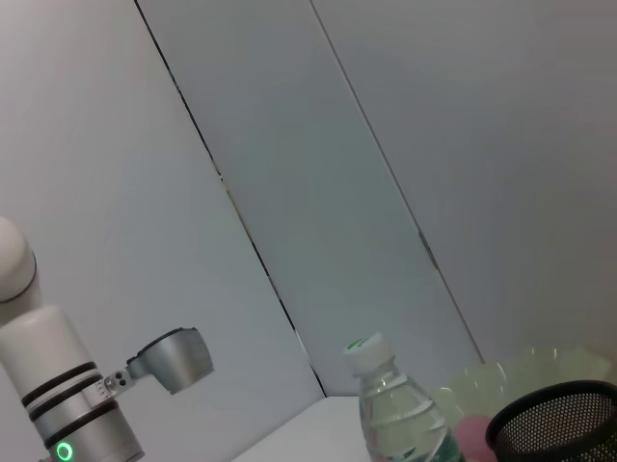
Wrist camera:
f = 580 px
how far away is the plate at x=525, y=370 from the camera in this shot
(A) 582 millimeters (B) 307 millimeters
A
how far away is the spot at pixel x=328, y=235 from the camera in this shot
(A) 813 millimeters (B) 431 millimeters (C) 229 millimeters (D) 122 millimeters
A
how far away is the bottle at x=395, y=409 from the camera in this shot
(A) 1899 millimeters (B) 396 millimeters (C) 181 millimeters (D) 867 millimeters
B
how far away is the spot at pixel x=373, y=42 from the camera in this shot
(A) 307 millimeters (B) 612 millimeters (C) 433 millimeters
B
how far away is the spot at pixel x=21, y=424 from the camera in this shot
(A) 166 millimeters (B) 76 millimeters (C) 360 millimeters (D) 780 millimeters
D
how far away is the spot at pixel x=568, y=124 from the camera in this shot
(A) 481 millimeters (B) 141 millimeters (C) 261 millimeters
A
From the camera's point of view, how much farther is the spot at pixel x=489, y=250 than the spot at pixel x=565, y=172?
(A) 57 millimeters (B) 165 millimeters (C) 280 millimeters (D) 97 millimeters
D
